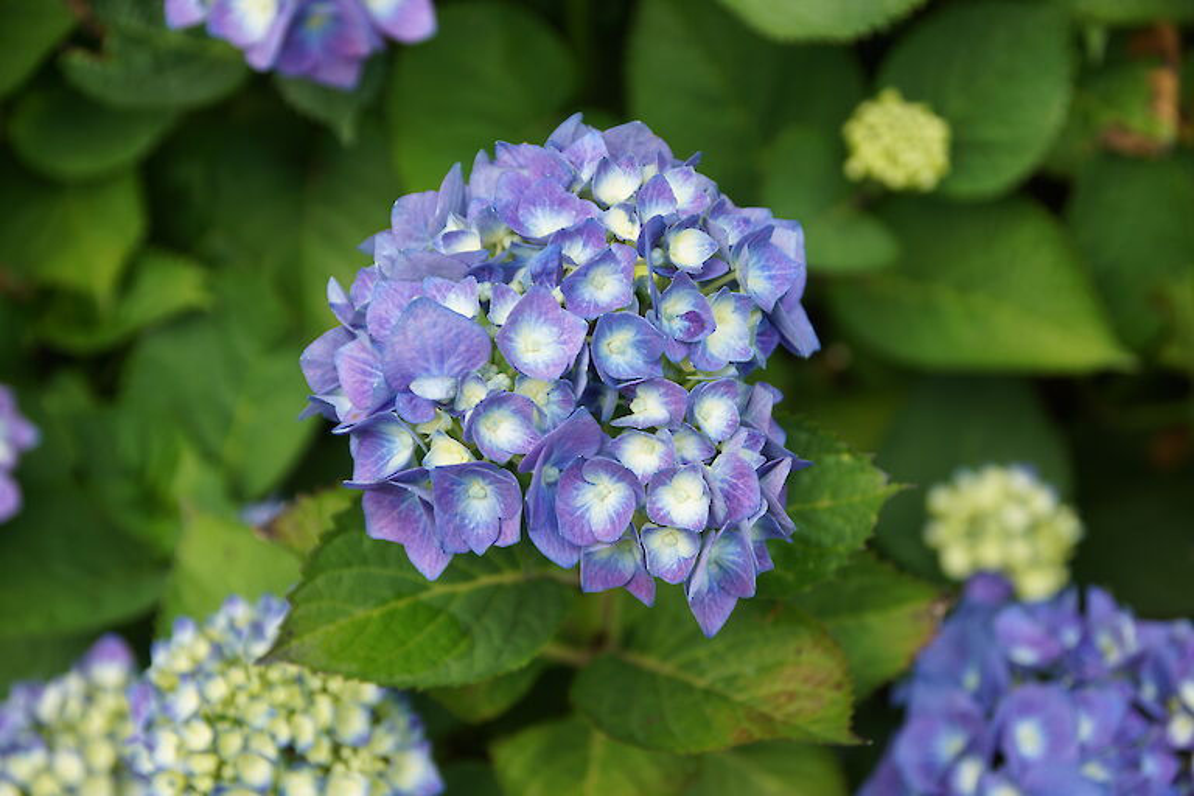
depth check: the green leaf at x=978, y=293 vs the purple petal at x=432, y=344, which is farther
The green leaf is further.

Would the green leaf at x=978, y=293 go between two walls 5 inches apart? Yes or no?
yes

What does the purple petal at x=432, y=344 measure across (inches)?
Something like 1.2 inches.

